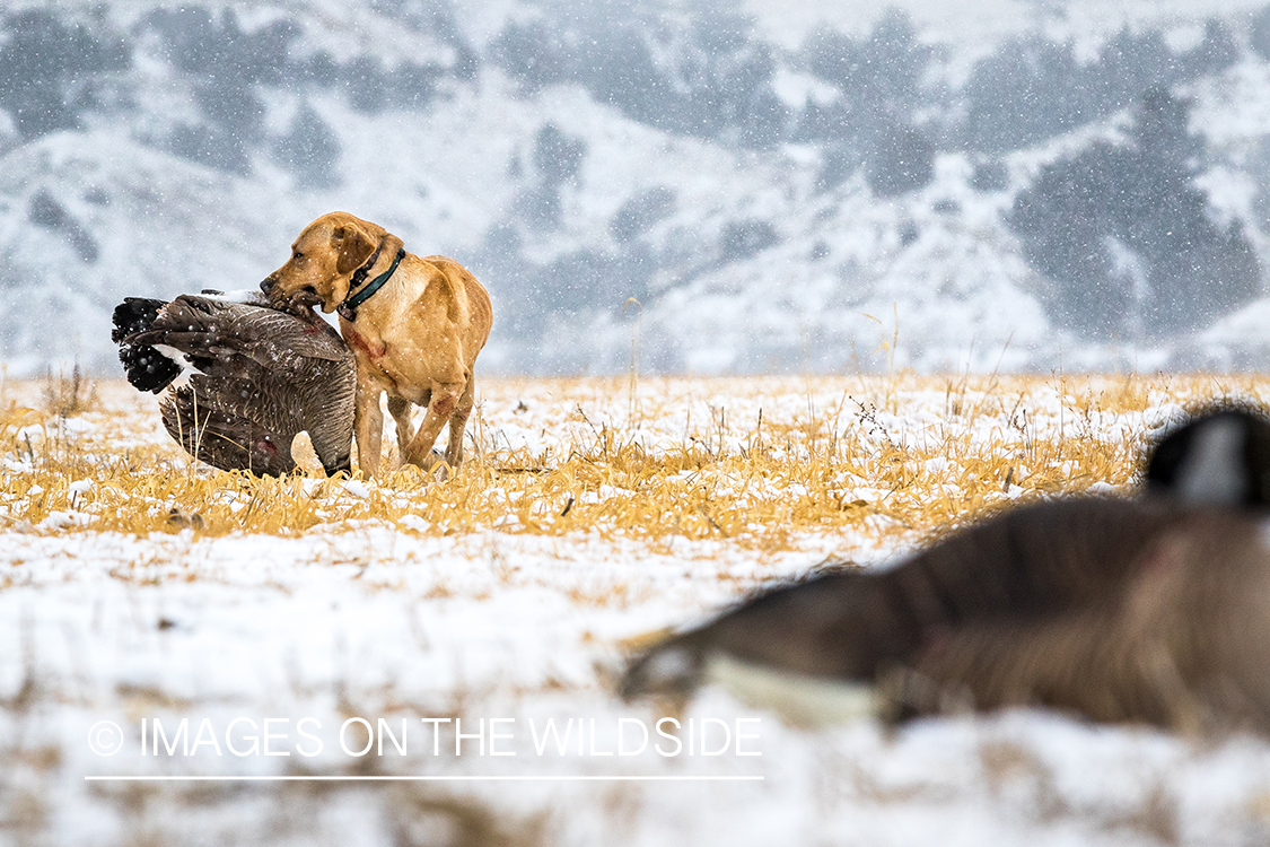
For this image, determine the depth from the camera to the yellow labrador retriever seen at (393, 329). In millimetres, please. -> The yellow labrador retriever seen at (393, 329) sits about 2923 millimetres away.
